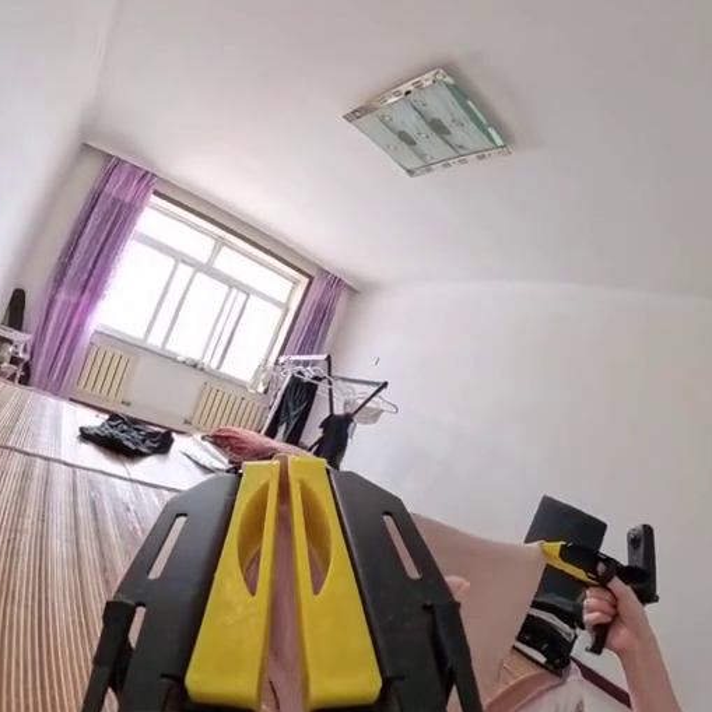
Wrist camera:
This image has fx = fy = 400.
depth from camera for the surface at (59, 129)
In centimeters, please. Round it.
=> 290 centimeters
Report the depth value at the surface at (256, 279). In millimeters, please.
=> 5742 millimeters
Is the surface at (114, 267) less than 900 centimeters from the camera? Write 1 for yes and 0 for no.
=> 1
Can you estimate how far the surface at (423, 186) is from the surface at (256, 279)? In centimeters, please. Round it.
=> 297 centimeters
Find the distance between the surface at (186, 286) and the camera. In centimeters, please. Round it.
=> 513 centimeters
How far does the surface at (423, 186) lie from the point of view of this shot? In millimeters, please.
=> 3650 millimeters
